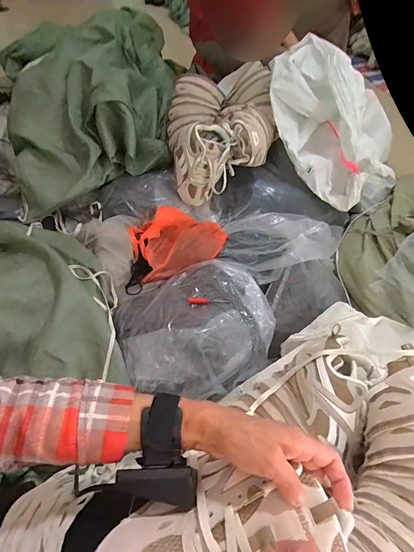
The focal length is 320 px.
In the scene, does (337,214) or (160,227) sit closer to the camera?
(160,227)

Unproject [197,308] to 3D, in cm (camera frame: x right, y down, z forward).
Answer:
(-2.2, 7.4, 74.8)

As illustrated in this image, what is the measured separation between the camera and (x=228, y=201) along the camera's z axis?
0.991 m

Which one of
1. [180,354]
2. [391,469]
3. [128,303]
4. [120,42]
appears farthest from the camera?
[120,42]

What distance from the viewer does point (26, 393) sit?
272 millimetres

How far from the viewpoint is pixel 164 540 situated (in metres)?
0.262

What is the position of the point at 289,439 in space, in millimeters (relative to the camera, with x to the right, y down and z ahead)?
(72, 141, 279)

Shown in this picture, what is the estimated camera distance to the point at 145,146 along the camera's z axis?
1.052 metres

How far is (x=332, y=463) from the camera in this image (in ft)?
0.953

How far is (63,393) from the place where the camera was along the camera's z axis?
28.2 cm

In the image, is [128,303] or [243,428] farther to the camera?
[128,303]

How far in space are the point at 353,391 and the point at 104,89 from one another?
106.1cm

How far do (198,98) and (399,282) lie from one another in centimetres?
82.8

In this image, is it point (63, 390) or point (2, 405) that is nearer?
point (2, 405)

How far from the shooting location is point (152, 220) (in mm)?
911

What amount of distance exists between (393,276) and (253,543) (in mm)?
798

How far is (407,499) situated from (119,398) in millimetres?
373

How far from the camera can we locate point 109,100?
101.9 centimetres

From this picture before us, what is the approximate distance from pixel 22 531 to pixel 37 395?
15.1cm

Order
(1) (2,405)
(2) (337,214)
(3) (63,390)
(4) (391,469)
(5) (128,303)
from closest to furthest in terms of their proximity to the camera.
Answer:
(1) (2,405), (3) (63,390), (4) (391,469), (5) (128,303), (2) (337,214)

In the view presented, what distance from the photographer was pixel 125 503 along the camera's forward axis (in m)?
0.317

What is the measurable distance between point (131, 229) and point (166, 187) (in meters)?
0.230

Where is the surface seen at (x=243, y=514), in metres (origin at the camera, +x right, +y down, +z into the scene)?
(0.031, 0.201, 0.272)
